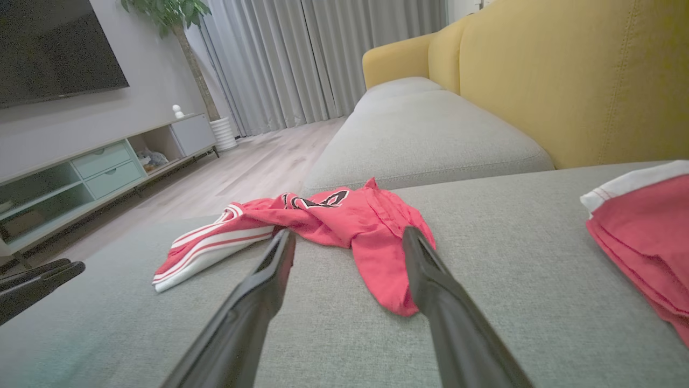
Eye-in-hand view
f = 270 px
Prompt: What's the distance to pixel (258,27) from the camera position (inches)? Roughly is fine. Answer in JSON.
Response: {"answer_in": 124}

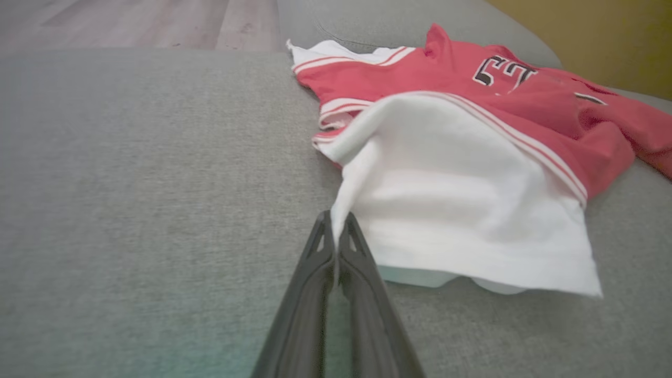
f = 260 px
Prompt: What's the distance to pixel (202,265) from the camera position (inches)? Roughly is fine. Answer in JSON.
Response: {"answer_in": 4}

